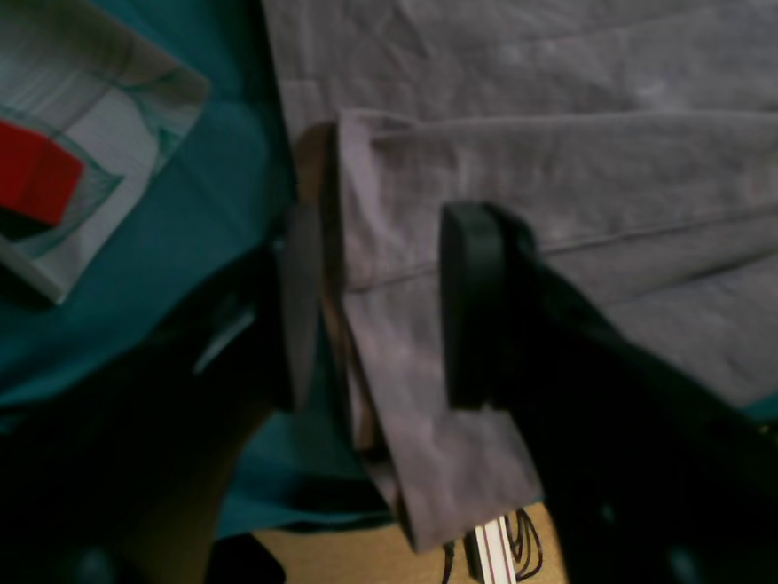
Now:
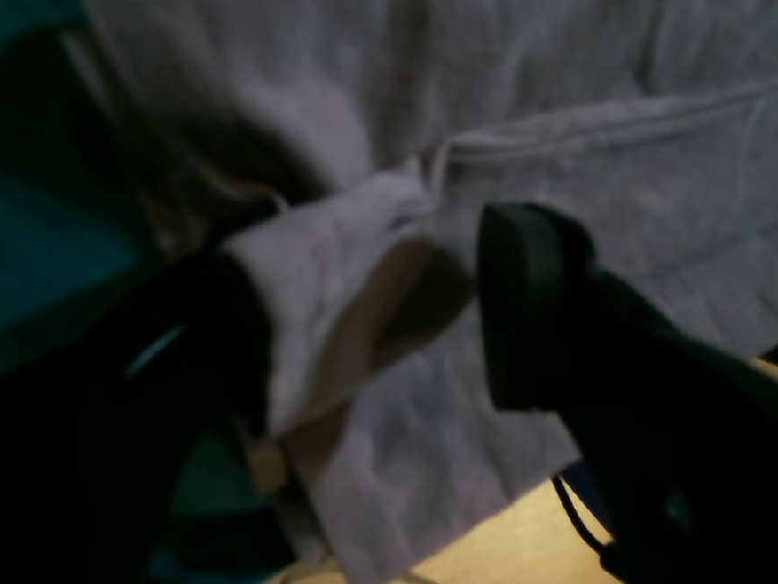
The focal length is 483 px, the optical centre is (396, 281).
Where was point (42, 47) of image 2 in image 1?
[279, 180]
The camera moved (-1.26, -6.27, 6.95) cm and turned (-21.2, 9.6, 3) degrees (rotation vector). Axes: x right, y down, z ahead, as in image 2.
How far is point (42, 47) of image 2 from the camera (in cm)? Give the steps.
In image 1: (279, 180)
Lens distortion: small
Without the rotation = (279, 180) rotated by (21.2, -9.6, -3) degrees = (147, -37)
Parallax in x = 147 - 42 = 105 px
Pixels from centre = 147 - 396 = -249 px
Depth = (focal length * move right - pixels from centre * move ahead) / parallax = (483 * (-1.26) - (-249) * 6.95) / 105 = (-608.58 - (-1730.55)) / 105 = 1121.97 / 105 = 10.7 cm
